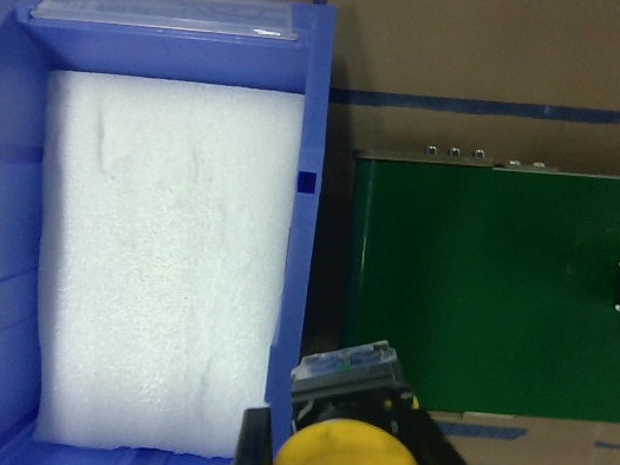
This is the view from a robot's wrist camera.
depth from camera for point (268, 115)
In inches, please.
Depth: 14.1 inches.
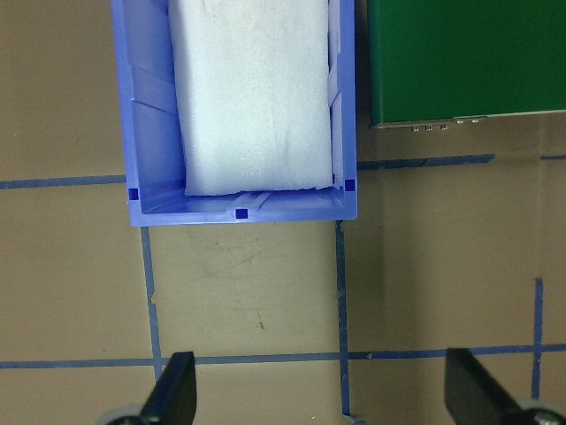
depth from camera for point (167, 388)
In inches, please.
Depth: 4.7 inches.
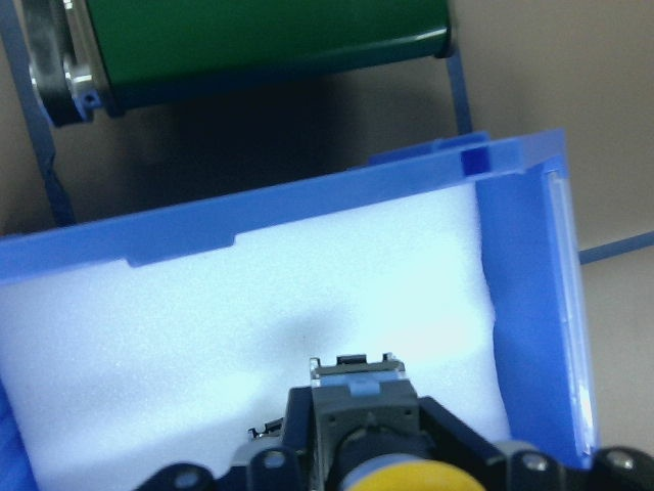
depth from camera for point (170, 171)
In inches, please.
Depth: 10.3 inches.
